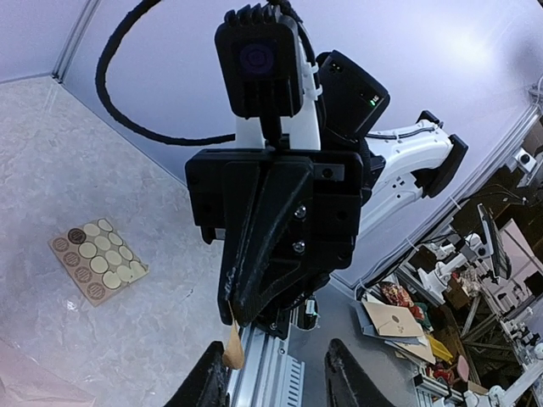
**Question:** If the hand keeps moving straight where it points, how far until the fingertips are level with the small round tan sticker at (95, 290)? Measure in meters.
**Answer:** 0.183 m.

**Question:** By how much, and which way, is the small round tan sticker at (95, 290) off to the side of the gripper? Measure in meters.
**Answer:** Left by 0.226 m.

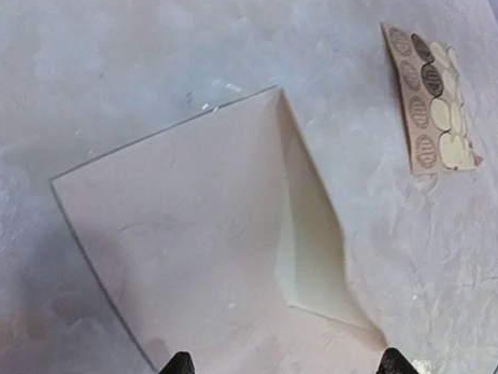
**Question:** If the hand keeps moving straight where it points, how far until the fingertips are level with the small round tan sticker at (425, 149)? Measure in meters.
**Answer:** 0.180 m.

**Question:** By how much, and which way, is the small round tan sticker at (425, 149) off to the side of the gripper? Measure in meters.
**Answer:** Right by 0.103 m.

